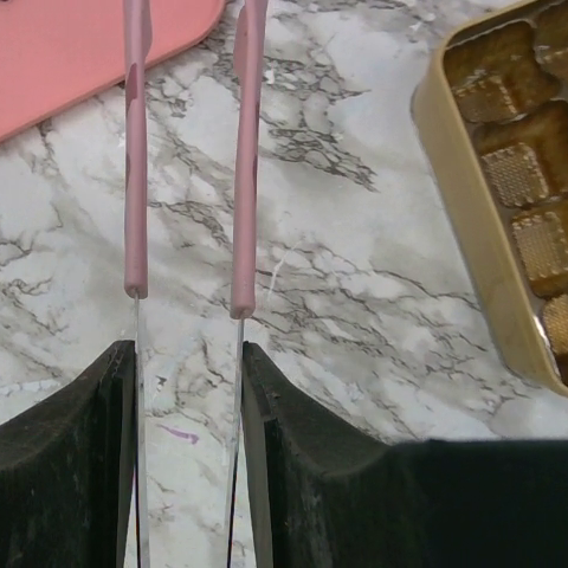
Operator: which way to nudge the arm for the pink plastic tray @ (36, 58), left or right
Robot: Left.
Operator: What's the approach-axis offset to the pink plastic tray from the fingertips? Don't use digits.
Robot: Twenty-five centimetres.
